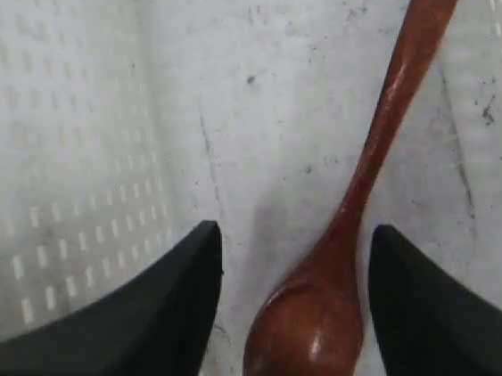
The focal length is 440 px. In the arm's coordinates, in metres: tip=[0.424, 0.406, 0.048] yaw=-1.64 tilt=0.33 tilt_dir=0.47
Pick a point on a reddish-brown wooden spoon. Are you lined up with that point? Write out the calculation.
Reddish-brown wooden spoon: at (341, 241)
Spot straight below the gripper: (306, 227)
Offset right in the picture ≈ 0.013 m
Offset up in the picture ≈ -0.002 m
Picture right, in the arm's axes = (cos(yaw), sin(yaw)) = (cos(-1.64), sin(-1.64)) = (-0.069, -0.998)
Picture up, in the arm's axes = (-sin(yaw), cos(yaw)) = (0.998, -0.069)
Move = offset right * picture right + offset up * picture up = 0.013 * (-0.069, -0.998) + (-0.002) * (0.998, -0.069) = (-0.003, -0.013) m
Goal = tip + move = (0.424, 0.406) + (-0.003, -0.013) = (0.421, 0.393) m
Distance to move = sqrt((-0.003)^2 + (-0.013)^2) = 0.013 m
Lined up (within 0.02 m)? 0.013 < 0.02, so yes
